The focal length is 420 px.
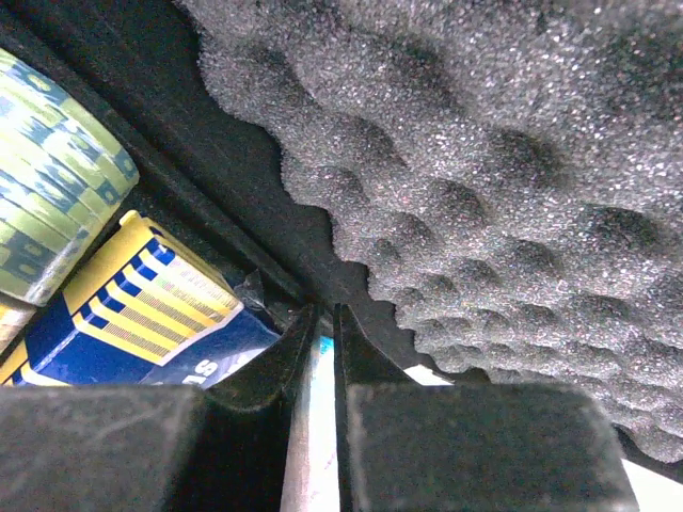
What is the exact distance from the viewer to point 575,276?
0.09 meters

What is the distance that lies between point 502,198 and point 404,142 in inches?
0.91

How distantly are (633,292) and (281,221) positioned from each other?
3.65 inches

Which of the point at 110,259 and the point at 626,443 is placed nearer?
the point at 110,259

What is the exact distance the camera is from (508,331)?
15.6cm

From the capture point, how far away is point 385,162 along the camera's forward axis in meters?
0.10

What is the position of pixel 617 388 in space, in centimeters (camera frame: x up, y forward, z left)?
(-4.7, 15.0, -9.9)

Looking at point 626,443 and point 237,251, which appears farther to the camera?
point 626,443

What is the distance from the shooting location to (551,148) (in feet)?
0.23

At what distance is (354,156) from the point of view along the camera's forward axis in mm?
102

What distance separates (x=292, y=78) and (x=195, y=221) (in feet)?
0.15

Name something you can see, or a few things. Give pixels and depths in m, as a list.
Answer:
- blue card box [129,309]: 0.105 m

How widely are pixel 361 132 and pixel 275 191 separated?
0.118ft

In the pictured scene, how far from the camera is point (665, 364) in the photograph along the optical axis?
11.7 cm

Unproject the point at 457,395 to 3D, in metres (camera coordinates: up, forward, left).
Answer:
(-0.011, 0.034, -0.009)

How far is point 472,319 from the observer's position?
6.35 inches

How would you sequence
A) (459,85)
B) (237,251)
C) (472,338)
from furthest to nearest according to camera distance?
1. (472,338)
2. (237,251)
3. (459,85)

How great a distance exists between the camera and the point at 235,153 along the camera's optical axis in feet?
0.35
